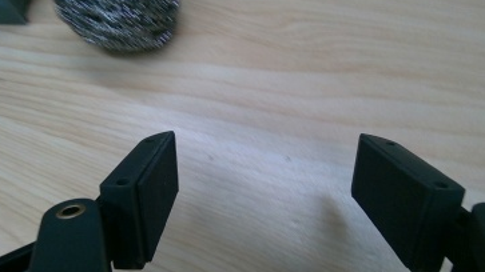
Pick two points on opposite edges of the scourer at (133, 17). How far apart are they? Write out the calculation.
Actual size ≈ 5.2 cm
Edges: (60, 17), (175, 17)
Size in the image = 175 − 60 = 115 px
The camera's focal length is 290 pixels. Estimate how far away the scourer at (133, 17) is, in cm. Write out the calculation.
Distance = focal length × actual size / size in the image = 290 × 5.2 / 115 = 13.1 cm
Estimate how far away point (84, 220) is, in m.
0.06
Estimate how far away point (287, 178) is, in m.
0.12
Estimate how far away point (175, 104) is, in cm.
14.1
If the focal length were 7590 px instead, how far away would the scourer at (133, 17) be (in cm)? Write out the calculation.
Distance = focal length × actual size / size in the image = 7590 × 5.2 / 115 = 343.2 cm
